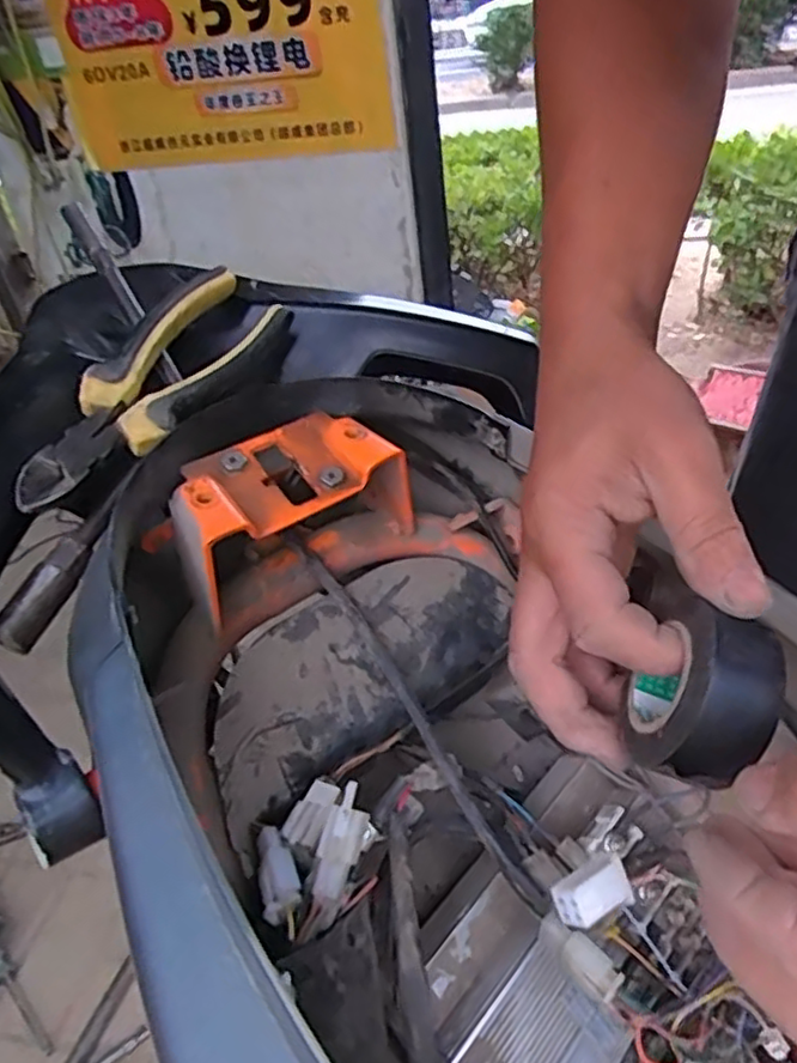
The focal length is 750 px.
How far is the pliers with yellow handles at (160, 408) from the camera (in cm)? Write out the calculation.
Edges: (14, 488), (291, 316)
Physical span ≈ 14.9 cm
Span in the image = √((291 − 14)² + (488 − 316)²) = 326 px
Distance = focal length × physical span / span in the image = 750 × 14.9 / 326 = 34.3 cm
